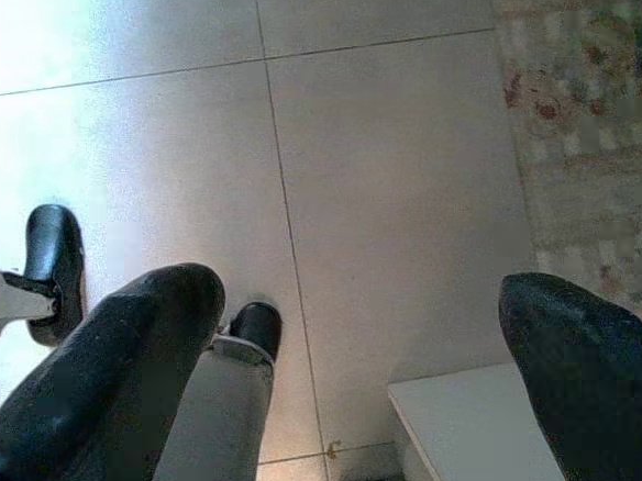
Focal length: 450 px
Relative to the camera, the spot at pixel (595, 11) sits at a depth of 25.2 inches.
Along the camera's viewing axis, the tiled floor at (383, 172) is 24.9 inches out.
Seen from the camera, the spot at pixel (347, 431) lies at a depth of 25.5 inches.
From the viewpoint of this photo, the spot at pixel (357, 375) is 25.3 inches away.
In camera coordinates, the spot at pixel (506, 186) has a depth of 25.5 inches.
